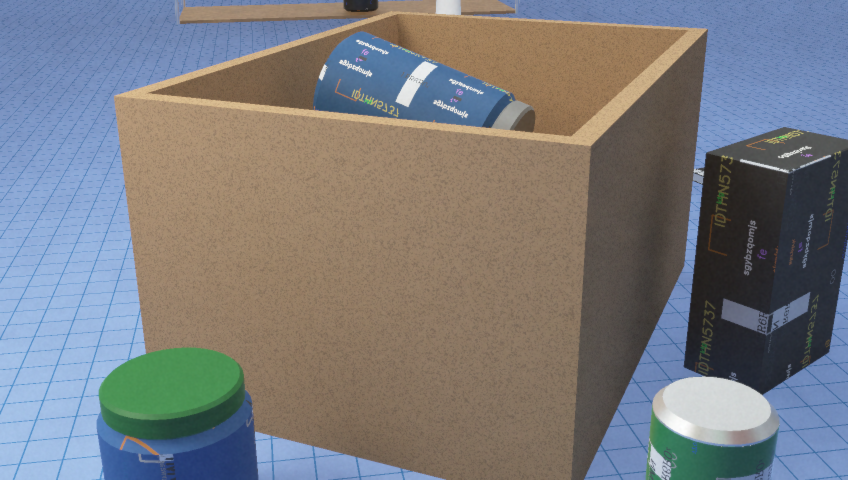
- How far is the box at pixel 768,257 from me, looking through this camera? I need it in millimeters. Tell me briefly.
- Maybe 641 mm.
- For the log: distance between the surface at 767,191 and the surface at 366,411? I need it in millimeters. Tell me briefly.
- It comes to 297 mm.
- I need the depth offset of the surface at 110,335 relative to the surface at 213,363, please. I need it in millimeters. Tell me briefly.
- About 253 mm.
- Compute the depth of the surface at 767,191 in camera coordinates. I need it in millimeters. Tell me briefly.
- Close to 630 mm.
